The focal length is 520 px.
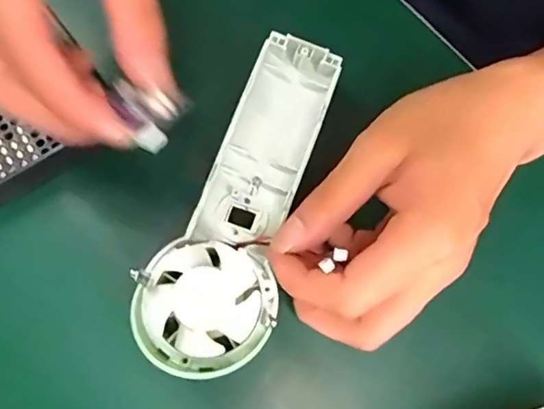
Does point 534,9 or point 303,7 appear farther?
point 303,7

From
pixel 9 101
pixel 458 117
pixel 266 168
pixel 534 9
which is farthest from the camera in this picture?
pixel 534 9

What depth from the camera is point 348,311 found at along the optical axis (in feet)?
0.689

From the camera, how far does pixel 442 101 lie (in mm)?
236

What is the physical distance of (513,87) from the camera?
0.772 feet

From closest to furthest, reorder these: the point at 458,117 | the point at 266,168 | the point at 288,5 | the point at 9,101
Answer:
the point at 9,101 → the point at 458,117 → the point at 266,168 → the point at 288,5

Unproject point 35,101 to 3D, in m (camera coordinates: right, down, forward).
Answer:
(-0.091, -0.040, 0.201)

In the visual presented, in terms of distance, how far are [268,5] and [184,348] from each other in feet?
0.783

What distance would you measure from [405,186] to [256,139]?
90 mm

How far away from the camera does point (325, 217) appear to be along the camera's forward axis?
0.230 meters

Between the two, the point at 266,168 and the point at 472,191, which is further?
the point at 266,168

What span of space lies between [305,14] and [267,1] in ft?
0.090

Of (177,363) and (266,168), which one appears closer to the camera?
(177,363)

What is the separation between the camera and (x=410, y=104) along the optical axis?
241 mm

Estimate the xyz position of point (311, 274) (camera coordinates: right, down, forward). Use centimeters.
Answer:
(1.7, 3.0, 22.1)

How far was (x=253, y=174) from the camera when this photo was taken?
26.9cm

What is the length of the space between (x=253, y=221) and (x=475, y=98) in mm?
118

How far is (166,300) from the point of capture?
8.83 inches

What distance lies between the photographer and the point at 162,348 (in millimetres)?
236

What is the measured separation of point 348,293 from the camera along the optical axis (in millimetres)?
209

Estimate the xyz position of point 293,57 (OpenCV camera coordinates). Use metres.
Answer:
(0.012, -0.079, 0.280)

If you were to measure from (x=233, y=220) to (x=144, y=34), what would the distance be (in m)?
0.099

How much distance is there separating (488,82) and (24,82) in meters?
0.197
